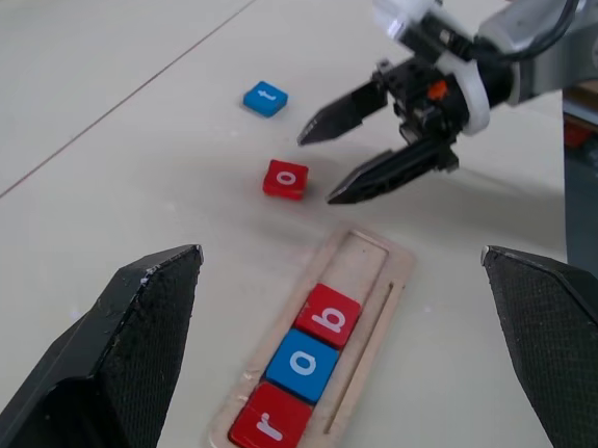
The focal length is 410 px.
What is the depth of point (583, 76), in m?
0.256
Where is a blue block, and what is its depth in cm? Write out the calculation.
Position in the image: (302, 366)
Endpoints: (277, 352), (327, 378)
Size in the image = √((327 - 277)² + (378 - 352)²) = 56 px
Physical size ≈ 3.1 cm
Depth = focal length · physical size / size in the image = 410 · 3.1 / 56 = 22.7 cm
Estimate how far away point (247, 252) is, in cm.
27.1
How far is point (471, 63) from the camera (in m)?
0.245
